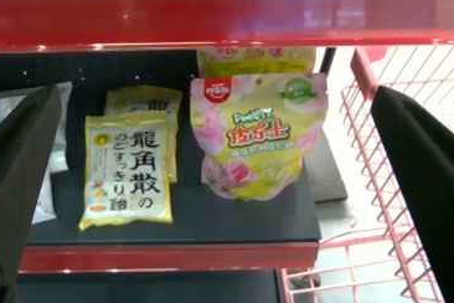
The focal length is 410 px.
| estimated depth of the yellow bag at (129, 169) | 25.1 in |
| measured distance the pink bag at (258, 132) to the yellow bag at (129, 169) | 8.6 in |
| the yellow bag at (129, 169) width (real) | 5.5 in |
